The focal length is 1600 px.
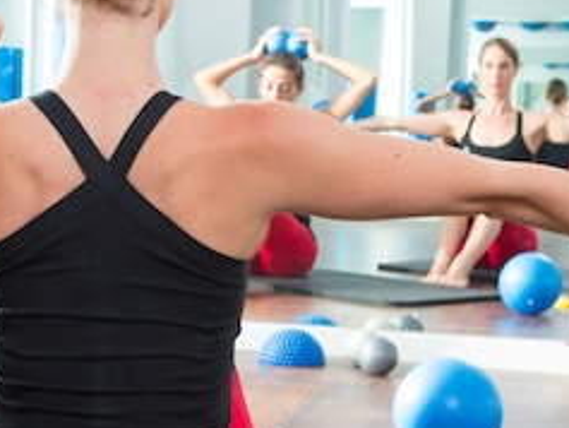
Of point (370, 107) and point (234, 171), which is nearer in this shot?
point (234, 171)

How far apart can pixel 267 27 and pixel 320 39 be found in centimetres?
23

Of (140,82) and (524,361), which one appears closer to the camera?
(140,82)

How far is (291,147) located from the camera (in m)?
1.82

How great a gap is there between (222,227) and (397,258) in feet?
14.4

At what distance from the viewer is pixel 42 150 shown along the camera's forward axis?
5.96 ft

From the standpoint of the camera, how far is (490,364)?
18.1 ft

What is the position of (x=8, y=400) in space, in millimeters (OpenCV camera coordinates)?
(-333, 225, 1913)

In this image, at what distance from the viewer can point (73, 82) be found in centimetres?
186

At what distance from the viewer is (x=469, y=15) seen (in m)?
5.36

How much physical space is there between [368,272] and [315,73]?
94cm

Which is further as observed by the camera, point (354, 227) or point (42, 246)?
point (354, 227)

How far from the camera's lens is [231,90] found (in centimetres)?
586

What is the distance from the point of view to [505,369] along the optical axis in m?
5.48

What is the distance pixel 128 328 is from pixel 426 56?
3795 millimetres

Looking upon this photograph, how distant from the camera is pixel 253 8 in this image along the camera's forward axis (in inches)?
227

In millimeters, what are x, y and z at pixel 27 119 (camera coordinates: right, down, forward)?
(-295, -109, 1829)

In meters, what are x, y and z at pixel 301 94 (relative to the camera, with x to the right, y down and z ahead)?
(0.06, -0.42, 5.69)

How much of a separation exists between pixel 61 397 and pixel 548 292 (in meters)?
4.00

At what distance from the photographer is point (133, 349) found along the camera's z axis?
72.9 inches

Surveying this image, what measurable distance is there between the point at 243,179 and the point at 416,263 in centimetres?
443
